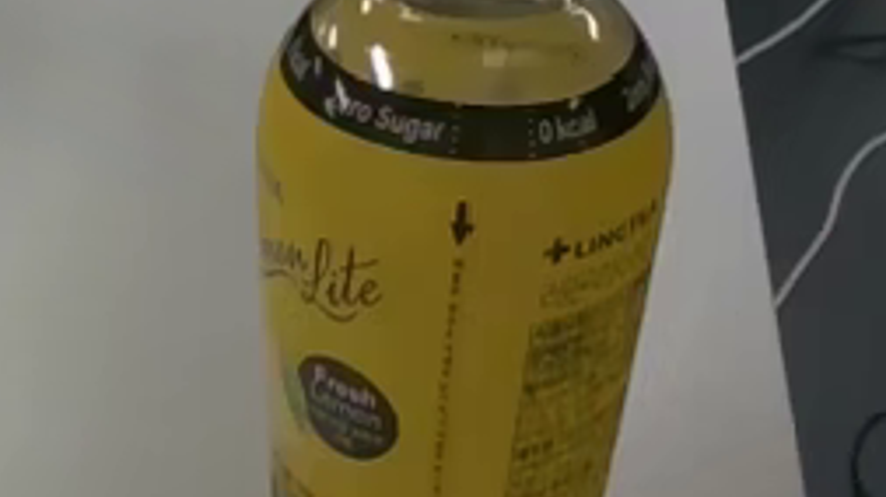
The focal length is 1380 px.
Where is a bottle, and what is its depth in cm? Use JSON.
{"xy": [450, 348], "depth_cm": 19.7}
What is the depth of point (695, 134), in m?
0.481
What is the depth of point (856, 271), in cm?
161.7
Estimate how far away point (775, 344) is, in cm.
40.4
